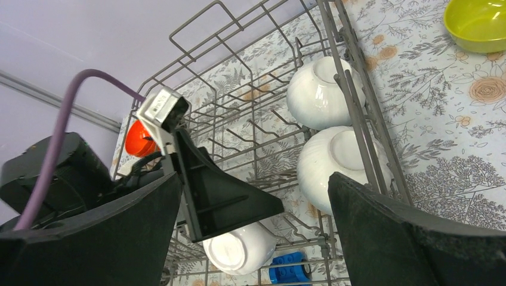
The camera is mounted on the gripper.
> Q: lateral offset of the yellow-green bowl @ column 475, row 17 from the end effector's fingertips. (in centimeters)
Around 32.2 cm to the right.
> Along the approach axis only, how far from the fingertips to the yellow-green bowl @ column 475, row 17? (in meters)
Approx. 0.303 m.
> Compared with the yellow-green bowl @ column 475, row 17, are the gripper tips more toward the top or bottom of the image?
The gripper tips are nearer the bottom of the image than the yellow-green bowl @ column 475, row 17.
